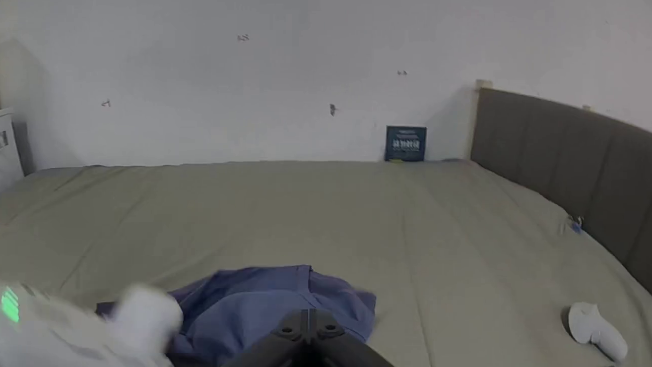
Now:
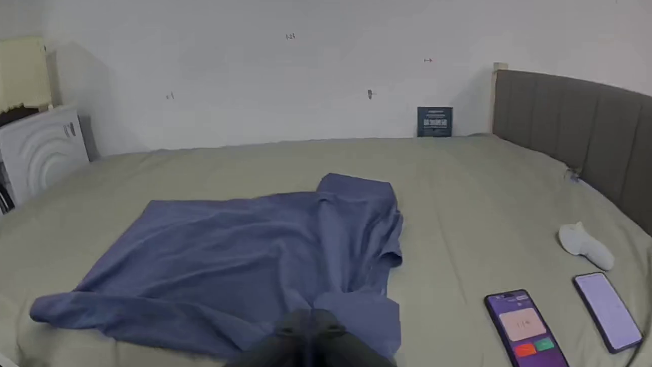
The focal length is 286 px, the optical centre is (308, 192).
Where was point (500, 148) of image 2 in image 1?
[482, 181]
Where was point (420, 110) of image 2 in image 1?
[389, 130]
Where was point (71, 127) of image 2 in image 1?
[4, 136]
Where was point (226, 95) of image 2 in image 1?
[166, 104]
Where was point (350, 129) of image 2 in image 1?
[308, 150]
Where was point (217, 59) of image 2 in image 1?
[158, 63]
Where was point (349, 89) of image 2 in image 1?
[308, 103]
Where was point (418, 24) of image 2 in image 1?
[393, 31]
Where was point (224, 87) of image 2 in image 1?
[165, 95]
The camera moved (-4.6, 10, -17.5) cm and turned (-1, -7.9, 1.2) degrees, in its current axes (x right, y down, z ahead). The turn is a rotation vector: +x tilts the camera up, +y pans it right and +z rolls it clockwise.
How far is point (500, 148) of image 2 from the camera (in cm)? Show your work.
Match in image 1: (482, 181)
Lens distortion: too large to triangulate
Depth ≈ 88.4 cm
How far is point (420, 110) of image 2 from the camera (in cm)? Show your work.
Match in image 1: (389, 130)
Lens distortion: too large to triangulate
Depth ≈ 122.9 cm
